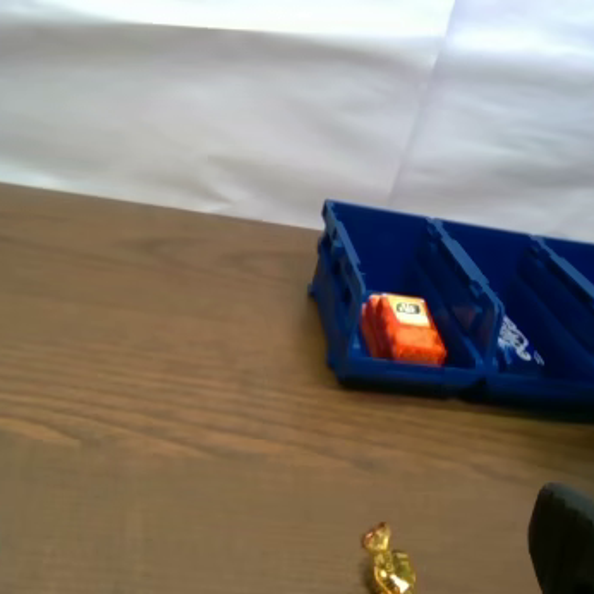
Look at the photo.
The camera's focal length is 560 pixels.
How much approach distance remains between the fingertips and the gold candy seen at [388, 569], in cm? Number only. 12
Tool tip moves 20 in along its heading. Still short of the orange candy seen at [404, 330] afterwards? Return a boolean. False
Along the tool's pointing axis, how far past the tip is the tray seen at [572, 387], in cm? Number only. 27
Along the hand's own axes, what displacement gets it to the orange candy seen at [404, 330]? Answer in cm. right: 9, down: 11 and forward: 28
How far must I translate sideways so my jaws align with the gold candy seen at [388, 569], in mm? right: 60
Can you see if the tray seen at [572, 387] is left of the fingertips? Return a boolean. False
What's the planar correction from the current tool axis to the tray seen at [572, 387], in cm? right: 21 and down: 15
